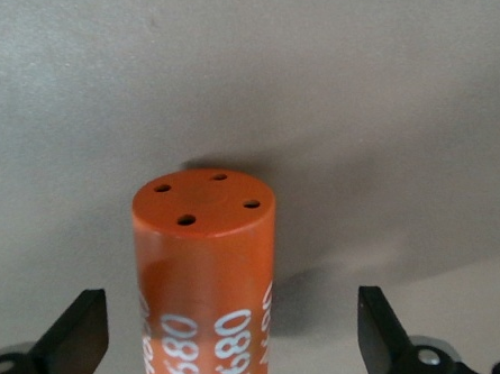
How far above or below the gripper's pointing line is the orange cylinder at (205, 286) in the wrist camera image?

Up by 2.1 cm

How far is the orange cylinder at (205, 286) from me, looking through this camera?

12.6 cm

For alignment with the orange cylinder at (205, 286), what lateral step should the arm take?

Left by 0.6 cm

